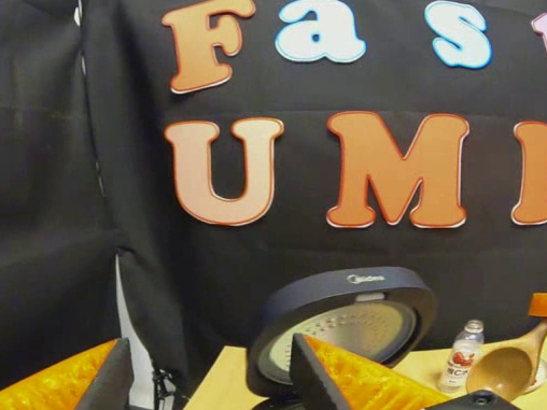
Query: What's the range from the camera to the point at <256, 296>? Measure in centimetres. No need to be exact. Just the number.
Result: 102
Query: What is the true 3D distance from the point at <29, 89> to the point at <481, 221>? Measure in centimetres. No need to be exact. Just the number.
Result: 128
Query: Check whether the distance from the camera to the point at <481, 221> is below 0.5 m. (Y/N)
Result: N
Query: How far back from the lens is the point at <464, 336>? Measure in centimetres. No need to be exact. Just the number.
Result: 63
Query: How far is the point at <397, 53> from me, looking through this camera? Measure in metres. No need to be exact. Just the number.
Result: 0.82
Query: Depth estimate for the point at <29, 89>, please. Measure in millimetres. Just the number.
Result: 691
